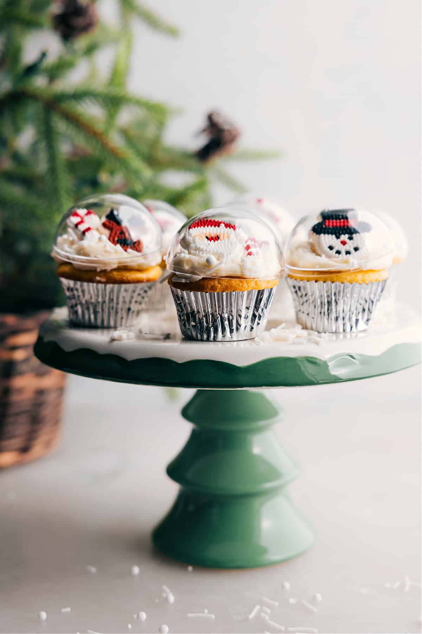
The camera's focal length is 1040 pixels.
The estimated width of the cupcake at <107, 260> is 7.0 cm.
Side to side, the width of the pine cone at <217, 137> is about 4.0 cm.
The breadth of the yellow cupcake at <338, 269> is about 6.5 cm.
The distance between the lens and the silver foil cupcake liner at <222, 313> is 63.9 cm.
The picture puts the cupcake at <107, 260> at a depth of 66.4 cm.
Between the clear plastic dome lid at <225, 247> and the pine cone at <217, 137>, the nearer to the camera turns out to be the clear plastic dome lid.
